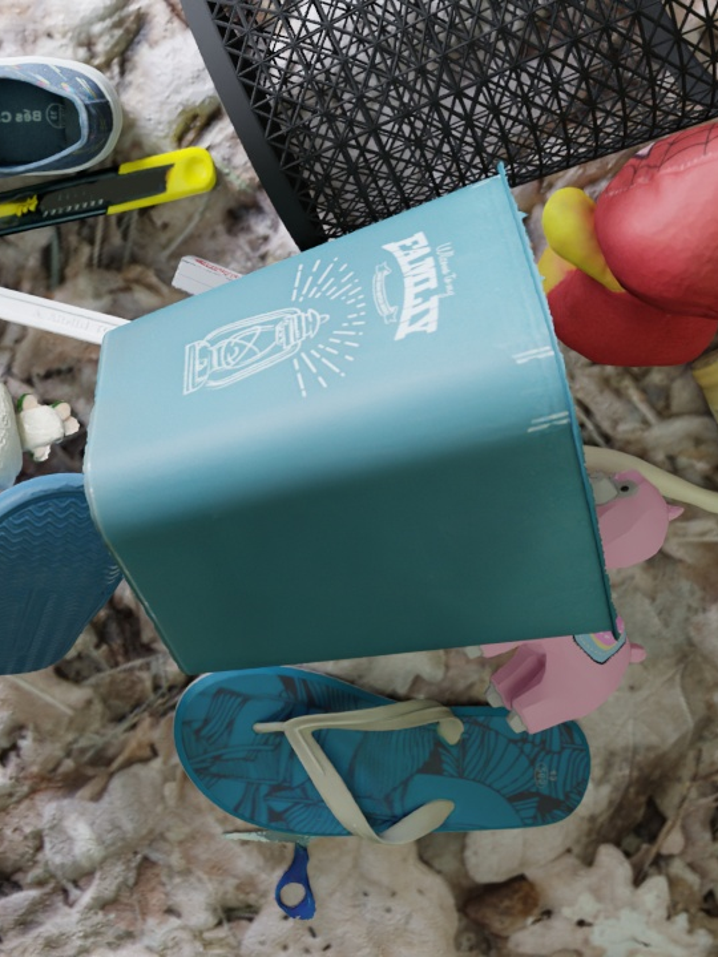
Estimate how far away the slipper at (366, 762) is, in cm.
82.6
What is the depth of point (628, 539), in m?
0.712
